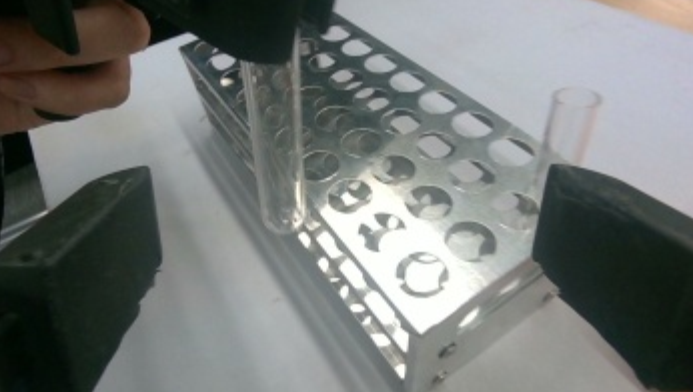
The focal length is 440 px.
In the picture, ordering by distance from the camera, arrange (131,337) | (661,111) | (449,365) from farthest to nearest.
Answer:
(661,111) → (131,337) → (449,365)

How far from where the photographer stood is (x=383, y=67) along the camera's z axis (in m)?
0.257

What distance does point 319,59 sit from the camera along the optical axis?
0.836 feet

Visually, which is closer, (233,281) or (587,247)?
(587,247)

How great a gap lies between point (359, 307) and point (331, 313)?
0.024m

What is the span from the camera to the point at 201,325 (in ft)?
0.750

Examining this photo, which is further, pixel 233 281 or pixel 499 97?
pixel 499 97

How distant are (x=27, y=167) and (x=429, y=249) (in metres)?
1.466

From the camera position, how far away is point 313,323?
226 mm

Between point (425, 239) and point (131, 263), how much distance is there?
0.370ft

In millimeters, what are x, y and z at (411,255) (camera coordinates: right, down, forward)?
(24, 22, 163)

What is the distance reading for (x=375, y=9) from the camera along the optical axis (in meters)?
0.444

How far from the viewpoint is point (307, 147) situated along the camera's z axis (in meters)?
0.205

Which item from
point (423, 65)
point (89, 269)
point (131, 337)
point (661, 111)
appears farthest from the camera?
point (423, 65)

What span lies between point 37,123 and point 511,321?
23.2 cm

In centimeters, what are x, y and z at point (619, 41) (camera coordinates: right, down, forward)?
(22.4, -12.8, 37.1)

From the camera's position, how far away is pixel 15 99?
0.154 meters

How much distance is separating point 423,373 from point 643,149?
21.9 cm

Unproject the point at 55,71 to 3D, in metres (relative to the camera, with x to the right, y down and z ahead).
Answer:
(-0.108, -0.047, 0.153)

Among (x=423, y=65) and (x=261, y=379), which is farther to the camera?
(x=423, y=65)

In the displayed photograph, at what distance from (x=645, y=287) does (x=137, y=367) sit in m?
0.222

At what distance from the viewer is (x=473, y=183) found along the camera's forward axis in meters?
0.183

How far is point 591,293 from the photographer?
0.276 ft
